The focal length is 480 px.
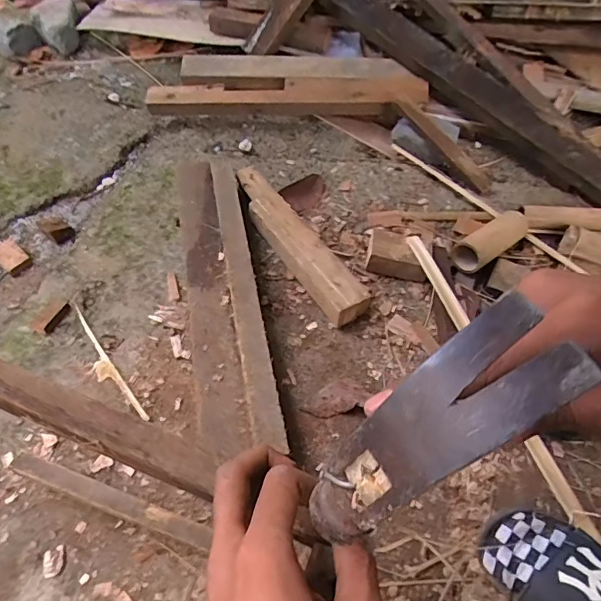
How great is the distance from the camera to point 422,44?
0.925 metres

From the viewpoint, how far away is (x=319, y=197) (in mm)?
870

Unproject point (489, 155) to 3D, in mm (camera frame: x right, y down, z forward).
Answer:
(386, -296, 982)

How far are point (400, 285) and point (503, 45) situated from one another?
70.3 centimetres

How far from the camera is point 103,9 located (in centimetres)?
114.7

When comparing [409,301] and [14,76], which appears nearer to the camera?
[409,301]

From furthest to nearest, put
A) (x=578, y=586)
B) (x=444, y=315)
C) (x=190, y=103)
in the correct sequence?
(x=190, y=103) → (x=444, y=315) → (x=578, y=586)

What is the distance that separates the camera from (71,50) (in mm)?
1148

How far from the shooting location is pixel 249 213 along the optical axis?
2.641ft

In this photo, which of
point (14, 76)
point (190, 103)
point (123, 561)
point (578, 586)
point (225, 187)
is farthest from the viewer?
point (14, 76)

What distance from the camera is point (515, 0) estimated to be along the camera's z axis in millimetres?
983

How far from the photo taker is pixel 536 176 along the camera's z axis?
3.058 ft

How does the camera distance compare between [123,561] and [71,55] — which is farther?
[71,55]

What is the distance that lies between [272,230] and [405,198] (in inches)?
10.90

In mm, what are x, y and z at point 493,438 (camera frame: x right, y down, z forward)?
(57, 41, 141)

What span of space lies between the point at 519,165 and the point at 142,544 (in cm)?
92.1

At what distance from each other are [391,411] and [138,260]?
0.695 meters

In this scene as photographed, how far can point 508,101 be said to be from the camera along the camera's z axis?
0.948 meters

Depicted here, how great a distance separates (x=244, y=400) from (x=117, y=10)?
3.428 feet

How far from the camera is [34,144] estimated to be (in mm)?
977

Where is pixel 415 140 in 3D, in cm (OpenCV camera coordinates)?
(22.3, -31.0, 93.1)

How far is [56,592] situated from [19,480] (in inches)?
5.44

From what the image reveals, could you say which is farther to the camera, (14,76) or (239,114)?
(14,76)
